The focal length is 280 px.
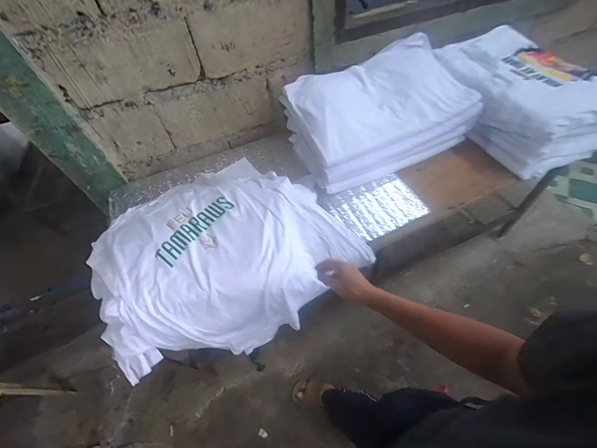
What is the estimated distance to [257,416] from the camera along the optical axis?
44.47 inches

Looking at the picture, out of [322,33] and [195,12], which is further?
[322,33]

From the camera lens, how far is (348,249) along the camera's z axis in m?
0.796

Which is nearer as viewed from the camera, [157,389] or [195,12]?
[195,12]

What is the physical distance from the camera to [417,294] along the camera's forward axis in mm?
1330

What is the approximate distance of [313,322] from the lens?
1.294m

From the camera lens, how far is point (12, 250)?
1.724 metres

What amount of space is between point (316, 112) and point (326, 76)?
0.603 feet

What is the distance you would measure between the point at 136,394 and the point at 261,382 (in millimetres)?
590

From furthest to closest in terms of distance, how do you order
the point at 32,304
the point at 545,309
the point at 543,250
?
the point at 32,304, the point at 543,250, the point at 545,309

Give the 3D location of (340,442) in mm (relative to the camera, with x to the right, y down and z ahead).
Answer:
(161, 830, 1054)

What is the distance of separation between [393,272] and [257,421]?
34.90 inches

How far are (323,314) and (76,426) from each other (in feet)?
3.809

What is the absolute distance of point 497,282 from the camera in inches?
50.58

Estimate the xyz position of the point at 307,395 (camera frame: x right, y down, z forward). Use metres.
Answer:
(0.037, 0.701, 1.138)

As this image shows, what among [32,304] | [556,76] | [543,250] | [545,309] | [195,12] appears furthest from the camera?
[32,304]

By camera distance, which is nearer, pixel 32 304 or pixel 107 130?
pixel 107 130

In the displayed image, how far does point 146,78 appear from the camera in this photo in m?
0.867

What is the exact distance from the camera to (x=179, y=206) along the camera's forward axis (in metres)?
0.849

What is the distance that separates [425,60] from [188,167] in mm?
954

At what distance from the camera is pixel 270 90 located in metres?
1.037

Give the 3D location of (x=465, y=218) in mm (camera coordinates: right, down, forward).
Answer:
(916, -28, 1524)

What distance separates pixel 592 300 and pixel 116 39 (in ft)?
6.761
